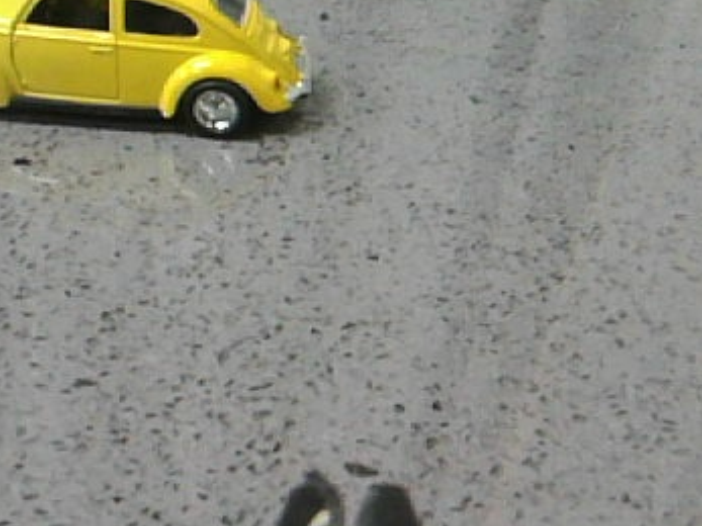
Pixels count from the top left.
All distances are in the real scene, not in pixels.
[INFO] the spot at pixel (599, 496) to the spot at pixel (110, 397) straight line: 4 inches
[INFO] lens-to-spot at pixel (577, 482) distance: 7 inches
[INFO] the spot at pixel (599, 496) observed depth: 7 inches
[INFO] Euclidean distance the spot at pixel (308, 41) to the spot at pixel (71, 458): 7 inches
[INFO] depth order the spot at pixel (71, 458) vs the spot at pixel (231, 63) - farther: the spot at pixel (231, 63)
